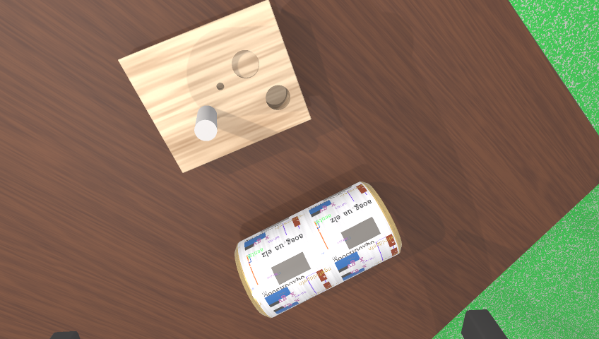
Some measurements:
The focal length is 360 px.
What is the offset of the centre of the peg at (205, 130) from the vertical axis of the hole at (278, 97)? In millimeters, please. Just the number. 49
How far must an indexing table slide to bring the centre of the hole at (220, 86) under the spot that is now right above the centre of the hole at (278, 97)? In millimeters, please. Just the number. 39
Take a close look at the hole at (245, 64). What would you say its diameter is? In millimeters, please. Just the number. 18
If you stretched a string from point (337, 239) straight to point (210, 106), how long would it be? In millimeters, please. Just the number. 131
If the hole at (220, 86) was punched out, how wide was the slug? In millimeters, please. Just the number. 5
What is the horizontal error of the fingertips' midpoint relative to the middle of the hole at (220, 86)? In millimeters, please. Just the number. 33
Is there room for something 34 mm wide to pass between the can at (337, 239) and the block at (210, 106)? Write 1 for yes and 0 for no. 1
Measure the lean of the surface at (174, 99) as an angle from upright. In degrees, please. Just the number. 90
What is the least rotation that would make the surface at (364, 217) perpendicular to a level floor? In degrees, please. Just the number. 43
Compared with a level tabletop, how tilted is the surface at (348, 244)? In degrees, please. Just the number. 25
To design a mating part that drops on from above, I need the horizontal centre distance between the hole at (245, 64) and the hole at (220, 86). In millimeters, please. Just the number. 22
